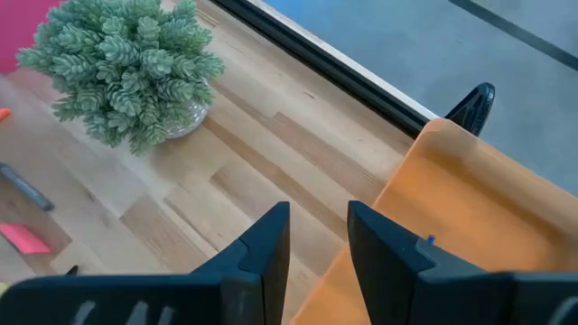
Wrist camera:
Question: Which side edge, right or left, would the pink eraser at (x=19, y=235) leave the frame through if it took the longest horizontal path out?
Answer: Right.

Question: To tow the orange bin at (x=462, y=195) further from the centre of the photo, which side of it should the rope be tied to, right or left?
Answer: Right.

